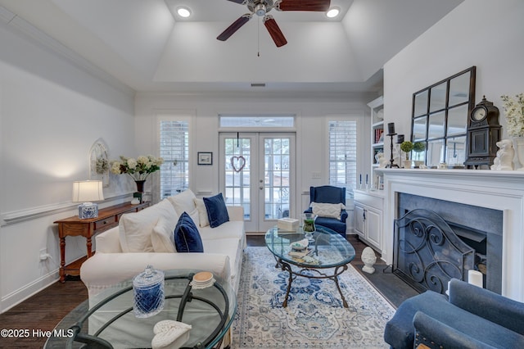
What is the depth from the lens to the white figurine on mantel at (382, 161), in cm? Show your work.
Edges: (382, 152), (382, 168)
True size across the view ≈ 22.6 cm
Size in the image = 168 - 152 = 16 px
Focal length ≈ 210 px
Distance = focal length · true size / size in the image = 210 · 22.6 / 16 = 296.6 cm
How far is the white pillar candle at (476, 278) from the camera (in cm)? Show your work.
Edges: (475, 270), (475, 286)
True size across the view ≈ 12.5 cm
Size in the image = 286 - 270 = 16 px
Distance = focal length · true size / size in the image = 210 · 12.5 / 16 = 164.1 cm
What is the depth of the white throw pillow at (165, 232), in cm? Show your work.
Edges: (163, 216), (163, 252)
True size across the view ≈ 28.9 cm
Size in the image = 252 - 216 = 36 px
Distance = focal length · true size / size in the image = 210 · 28.9 / 36 = 168.6 cm
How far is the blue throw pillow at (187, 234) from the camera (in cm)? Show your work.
Edges: (184, 211), (190, 252)
True size across the view ≈ 33.2 cm
Size in the image = √((190 - 184)² + (252 - 211)²) = 41 px
Distance = focal length · true size / size in the image = 210 · 33.2 / 41 = 170.0 cm
